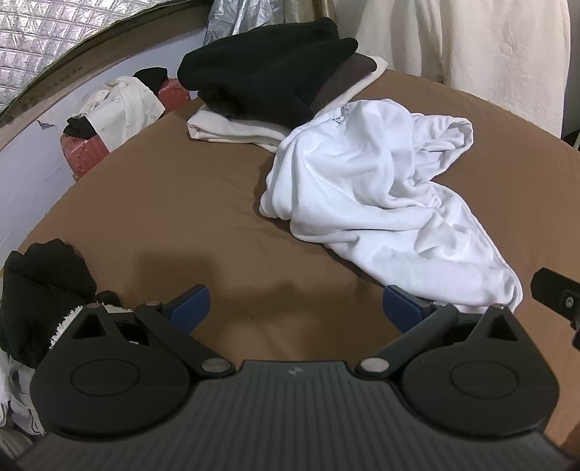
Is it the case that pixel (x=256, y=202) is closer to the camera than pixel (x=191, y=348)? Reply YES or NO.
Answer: NO
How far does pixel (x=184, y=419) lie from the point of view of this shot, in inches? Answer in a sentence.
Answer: The distance between the lens and pixel (x=184, y=419) is 1.7 in.
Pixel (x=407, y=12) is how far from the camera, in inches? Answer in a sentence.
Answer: Along the camera's viewing axis, pixel (x=407, y=12) is 23.7 in out.
